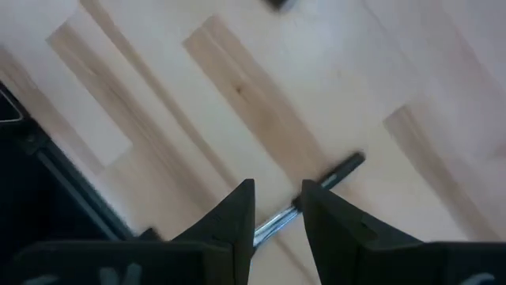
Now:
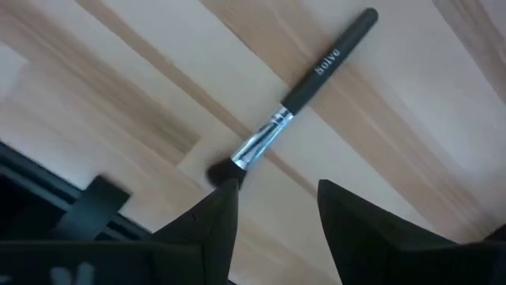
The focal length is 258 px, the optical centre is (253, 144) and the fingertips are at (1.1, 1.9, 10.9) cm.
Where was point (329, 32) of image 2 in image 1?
[331, 159]
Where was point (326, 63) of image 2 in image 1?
[327, 181]
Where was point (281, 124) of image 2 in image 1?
[290, 217]
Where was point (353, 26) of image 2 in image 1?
[346, 161]
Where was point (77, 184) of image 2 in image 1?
[132, 231]
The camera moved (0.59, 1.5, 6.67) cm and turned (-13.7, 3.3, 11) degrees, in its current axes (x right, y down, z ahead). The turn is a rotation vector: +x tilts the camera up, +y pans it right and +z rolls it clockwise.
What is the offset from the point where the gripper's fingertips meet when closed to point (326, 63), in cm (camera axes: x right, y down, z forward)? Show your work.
Same point in image 1: (327, 181)
Lens distortion: small
Corrected for the turn = (327, 181) rotated by (13.7, -3.3, -11) degrees = (311, 106)
Disparity in y = 106 - 63 = 43 px
Pixels from centre = 106 - 144 = -38 px
Depth = (focal length · move down - pixels from centre · move ahead) / disparity = (258 · 1.5 - (-38) · 6.67) / 43 = (387 - (-253.46)) / 43 = 640.46 / 43 = 14.9 cm
Right of the camera = (x - centre x) · depth / focal length = (326 - 253) · 14.9 / 258 = 4.2 cm
Down from the camera = (y - centre y) · depth / focal length = (63 - 144) · 14.9 / 258 = -4.7 cm
Offset = (right, down, depth) - fingertips = (4.2, -4.7, 14.9) - (1.1, 1.9, 10.9) = (3.1, -6.6, 4.0) cm
Would the fingertips close on that exact spot? no
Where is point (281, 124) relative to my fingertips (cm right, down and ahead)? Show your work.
Same point in image 1: (290, 217)
Lens distortion: small
Corrected for the turn = (290, 217) rotated by (13.7, -3.3, -11) degrees = (281, 147)
Disparity in y = 147 - 124 = 23 px
Pixels from centre = 147 - 144 = 3 px
Depth = (focal length · move down - pixels from centre · move ahead) / disparity = (258 · 1.5 - 3 · 6.67) / 23 = (387 - 20.01) / 23 = 366.99 / 23 = 16.0 cm
Right of the camera = (x - centre x) · depth / focal length = (281 - 253) · 16.0 / 258 = 1.7 cm
Down from the camera = (y - centre y) · depth / focal length = (124 - 144) · 16.0 / 258 = -1.2 cm
Offset = (right, down, depth) - fingertips = (1.7, -1.2, 16.0) - (1.1, 1.9, 10.9) = (0.6, -3.1, 5.1) cm
Would the fingertips close on that exact spot? no
